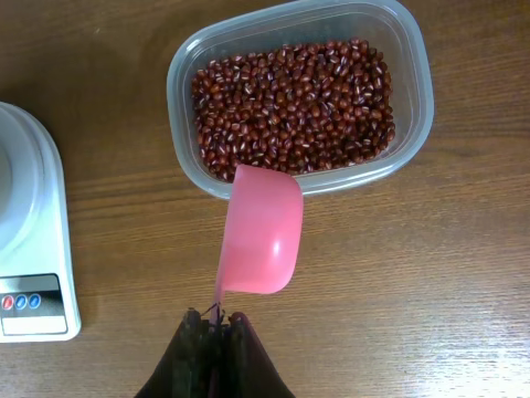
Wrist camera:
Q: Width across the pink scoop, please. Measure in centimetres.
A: about 2.3 cm
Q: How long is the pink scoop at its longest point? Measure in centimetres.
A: about 3.9 cm
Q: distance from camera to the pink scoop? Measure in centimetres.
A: about 10.9 cm
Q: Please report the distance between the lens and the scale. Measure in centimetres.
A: about 32.3 cm
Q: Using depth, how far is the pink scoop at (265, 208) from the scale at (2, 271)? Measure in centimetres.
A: about 30.8 cm
